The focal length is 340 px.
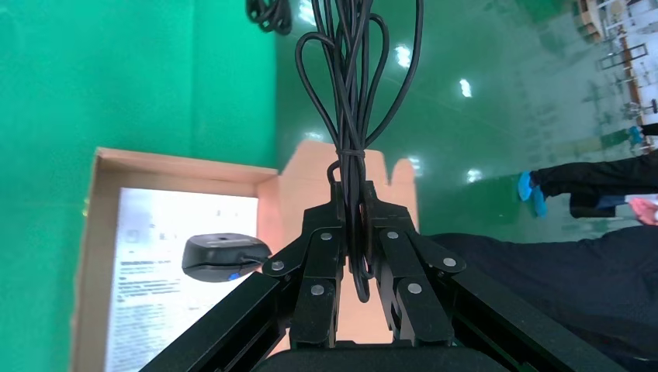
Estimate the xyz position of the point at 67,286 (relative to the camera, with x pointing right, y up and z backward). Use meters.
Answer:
(-0.234, -0.086, -0.298)

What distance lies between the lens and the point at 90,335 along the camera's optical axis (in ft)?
0.990

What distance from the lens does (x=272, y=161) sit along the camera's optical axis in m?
0.459

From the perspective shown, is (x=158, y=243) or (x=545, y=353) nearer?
(x=545, y=353)

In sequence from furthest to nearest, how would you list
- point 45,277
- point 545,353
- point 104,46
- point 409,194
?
point 409,194, point 104,46, point 45,277, point 545,353

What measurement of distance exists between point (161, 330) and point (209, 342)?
319 millimetres

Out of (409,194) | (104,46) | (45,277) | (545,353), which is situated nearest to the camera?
(545,353)

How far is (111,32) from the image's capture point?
35.6 cm

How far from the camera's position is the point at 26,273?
283 millimetres

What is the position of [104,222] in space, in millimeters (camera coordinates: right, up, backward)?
(-218, -31, -323)

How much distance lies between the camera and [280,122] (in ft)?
1.573

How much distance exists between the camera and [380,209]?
0.134 metres

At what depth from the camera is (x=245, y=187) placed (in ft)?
1.378

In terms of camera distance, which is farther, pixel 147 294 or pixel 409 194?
pixel 409 194

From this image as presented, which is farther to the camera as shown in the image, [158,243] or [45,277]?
[158,243]

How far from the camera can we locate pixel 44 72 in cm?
31.4

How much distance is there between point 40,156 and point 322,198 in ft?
0.917

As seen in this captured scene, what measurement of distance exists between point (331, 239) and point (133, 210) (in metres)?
0.301

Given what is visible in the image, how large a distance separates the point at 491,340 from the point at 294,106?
0.456 metres

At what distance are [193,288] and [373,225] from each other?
30.6 cm

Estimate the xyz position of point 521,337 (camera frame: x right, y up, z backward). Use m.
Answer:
(0.043, -0.033, -0.076)

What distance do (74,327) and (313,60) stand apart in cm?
46.9

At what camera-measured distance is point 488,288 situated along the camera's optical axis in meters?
0.090
